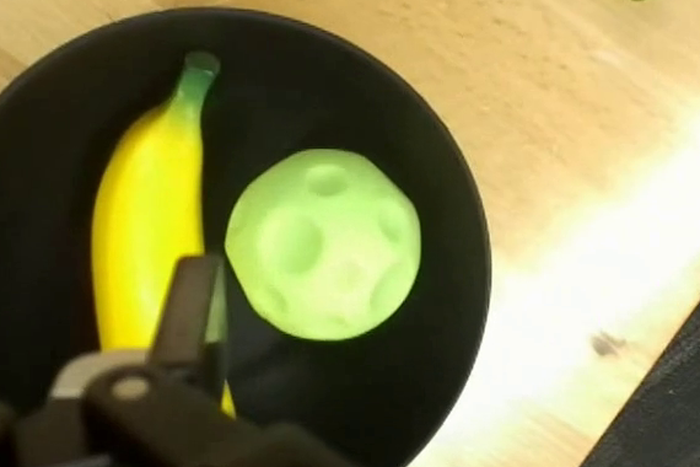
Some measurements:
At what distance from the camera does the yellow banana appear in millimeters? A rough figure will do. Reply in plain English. 295 mm or so.
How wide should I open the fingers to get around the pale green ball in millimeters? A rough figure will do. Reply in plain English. 62 mm
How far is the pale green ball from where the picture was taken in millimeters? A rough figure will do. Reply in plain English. Looks like 281 mm.
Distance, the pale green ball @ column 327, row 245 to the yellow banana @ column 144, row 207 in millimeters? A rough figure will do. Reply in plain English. Close to 63 mm.
